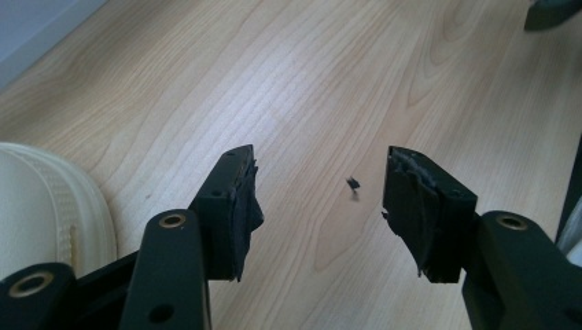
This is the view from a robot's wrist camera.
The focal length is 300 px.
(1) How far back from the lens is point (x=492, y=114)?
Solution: 21.5 cm
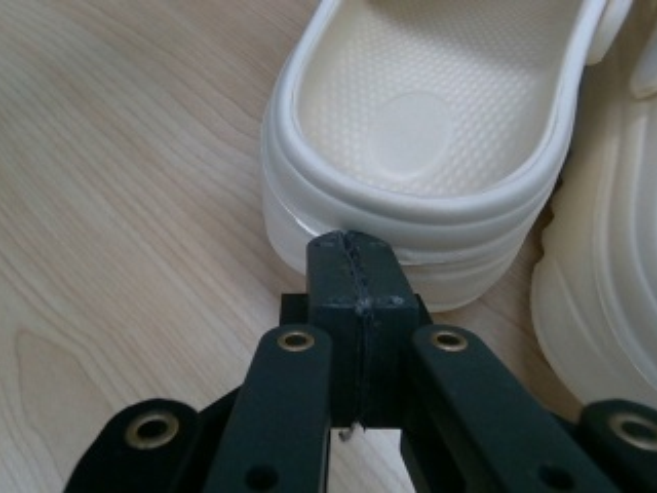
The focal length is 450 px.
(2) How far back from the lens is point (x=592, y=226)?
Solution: 13.0 cm
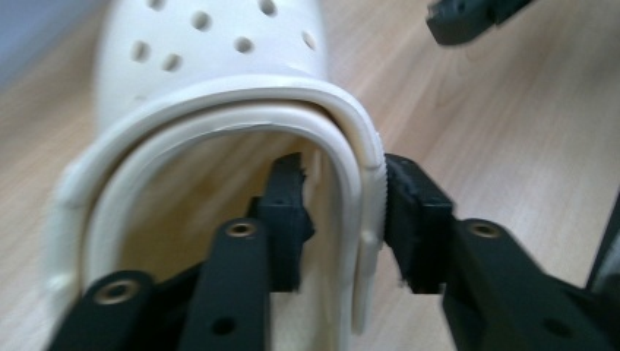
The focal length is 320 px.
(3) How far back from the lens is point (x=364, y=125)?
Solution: 8.9 cm
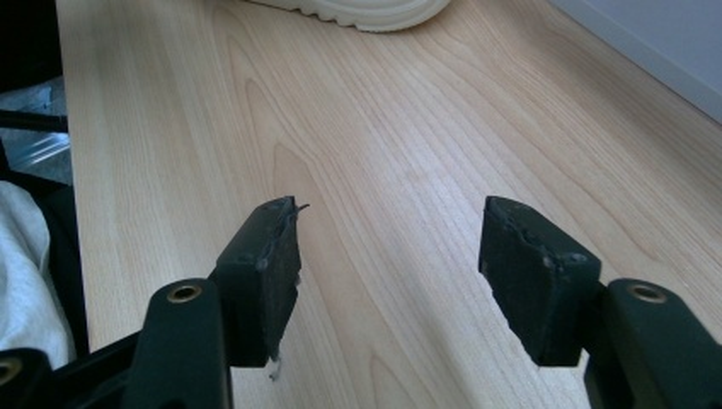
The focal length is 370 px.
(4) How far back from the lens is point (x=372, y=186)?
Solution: 19.7 cm
